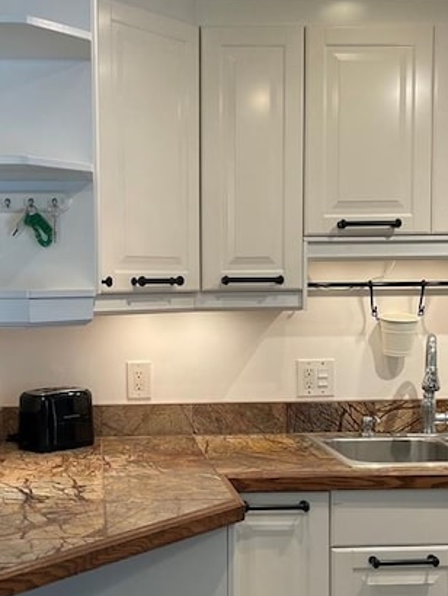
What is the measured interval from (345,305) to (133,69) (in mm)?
1091

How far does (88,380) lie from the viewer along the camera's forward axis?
2679 mm

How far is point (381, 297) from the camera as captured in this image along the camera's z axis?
2.85m

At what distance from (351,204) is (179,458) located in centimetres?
94

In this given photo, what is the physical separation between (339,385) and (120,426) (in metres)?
0.78

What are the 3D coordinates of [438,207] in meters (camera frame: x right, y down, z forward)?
(0.65, -0.27, 2.57)

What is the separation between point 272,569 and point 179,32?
156 cm

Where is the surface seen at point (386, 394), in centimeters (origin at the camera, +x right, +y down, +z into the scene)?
(56, 34, 285)

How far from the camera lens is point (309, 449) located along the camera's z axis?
2.53 metres

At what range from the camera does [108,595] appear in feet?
5.92

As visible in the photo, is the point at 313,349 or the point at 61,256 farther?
the point at 313,349

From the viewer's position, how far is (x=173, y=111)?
239 cm

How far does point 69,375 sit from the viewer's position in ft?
8.74

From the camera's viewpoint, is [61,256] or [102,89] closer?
[61,256]

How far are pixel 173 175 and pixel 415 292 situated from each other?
100cm

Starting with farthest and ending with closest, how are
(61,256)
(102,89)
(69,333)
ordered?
1. (69,333)
2. (102,89)
3. (61,256)

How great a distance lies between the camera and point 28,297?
154 cm

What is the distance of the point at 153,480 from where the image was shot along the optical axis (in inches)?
81.6

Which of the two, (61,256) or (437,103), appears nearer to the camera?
(61,256)

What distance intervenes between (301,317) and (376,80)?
2.60 feet

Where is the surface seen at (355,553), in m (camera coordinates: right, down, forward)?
(0.36, 0.71, 2.22)

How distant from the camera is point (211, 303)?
2.47 meters

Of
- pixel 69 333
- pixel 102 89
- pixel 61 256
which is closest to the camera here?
pixel 61 256
